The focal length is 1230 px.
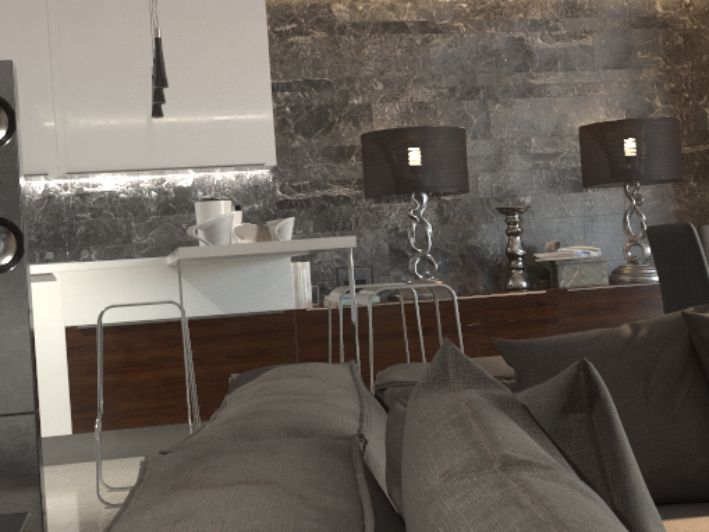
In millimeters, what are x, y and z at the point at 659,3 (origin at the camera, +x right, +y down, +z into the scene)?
(1911, -1645, 7530)

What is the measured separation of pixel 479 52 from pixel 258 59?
141 centimetres

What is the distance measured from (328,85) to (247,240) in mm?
1227

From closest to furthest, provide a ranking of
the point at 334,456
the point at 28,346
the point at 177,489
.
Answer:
the point at 177,489 → the point at 334,456 → the point at 28,346

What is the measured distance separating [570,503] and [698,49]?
284 inches

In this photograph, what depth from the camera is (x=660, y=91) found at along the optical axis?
24.7ft

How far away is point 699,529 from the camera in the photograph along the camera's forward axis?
1.88 meters

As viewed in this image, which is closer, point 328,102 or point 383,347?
point 383,347

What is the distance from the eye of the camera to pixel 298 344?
6411 mm

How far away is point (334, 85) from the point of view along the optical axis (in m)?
7.17

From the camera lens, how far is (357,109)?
7.20 m

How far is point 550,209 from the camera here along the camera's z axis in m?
7.39

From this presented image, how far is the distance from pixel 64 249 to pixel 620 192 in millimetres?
3301

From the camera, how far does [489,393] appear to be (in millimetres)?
1077

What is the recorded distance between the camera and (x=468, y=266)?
7300 millimetres

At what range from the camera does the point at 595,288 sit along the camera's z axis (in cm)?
670

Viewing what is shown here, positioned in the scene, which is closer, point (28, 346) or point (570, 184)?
point (28, 346)

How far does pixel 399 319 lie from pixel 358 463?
16.8 feet

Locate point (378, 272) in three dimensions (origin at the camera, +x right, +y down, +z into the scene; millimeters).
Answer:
(143, 36, 7205)

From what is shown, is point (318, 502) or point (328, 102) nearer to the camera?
point (318, 502)

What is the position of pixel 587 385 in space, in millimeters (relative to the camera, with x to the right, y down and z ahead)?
(208, 106, 1083)

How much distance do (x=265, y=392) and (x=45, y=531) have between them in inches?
16.7

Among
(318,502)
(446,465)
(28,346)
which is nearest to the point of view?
(446,465)
